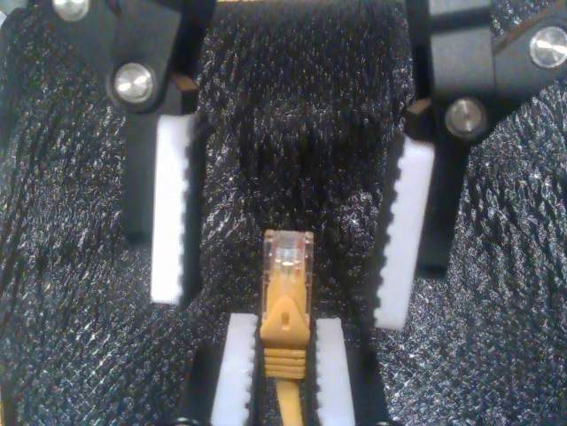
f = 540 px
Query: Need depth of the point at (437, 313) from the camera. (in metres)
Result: The point at (437, 313) sits about 0.382 m away.
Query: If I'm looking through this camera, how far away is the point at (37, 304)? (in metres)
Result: Looks like 0.411 m.
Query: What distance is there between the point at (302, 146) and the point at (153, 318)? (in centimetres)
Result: Estimated: 16.8 cm.
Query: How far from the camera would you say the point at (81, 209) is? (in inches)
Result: Close to 16.3 in.
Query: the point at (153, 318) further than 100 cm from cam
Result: nope
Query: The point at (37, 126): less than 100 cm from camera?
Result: yep
